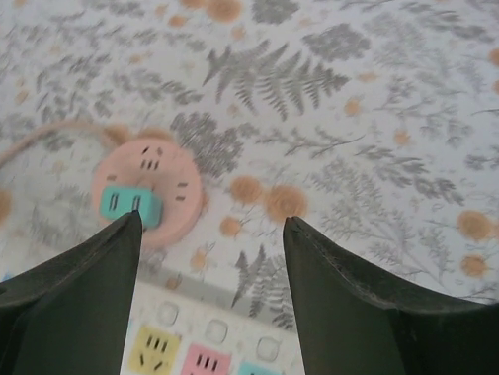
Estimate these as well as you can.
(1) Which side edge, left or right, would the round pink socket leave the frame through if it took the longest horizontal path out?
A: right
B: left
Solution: A: right
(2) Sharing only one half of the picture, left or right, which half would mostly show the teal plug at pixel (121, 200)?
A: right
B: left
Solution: B: left
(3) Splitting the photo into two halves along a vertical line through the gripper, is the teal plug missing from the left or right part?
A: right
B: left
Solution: A: right
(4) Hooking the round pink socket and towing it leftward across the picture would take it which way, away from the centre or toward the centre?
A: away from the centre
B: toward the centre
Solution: A: away from the centre
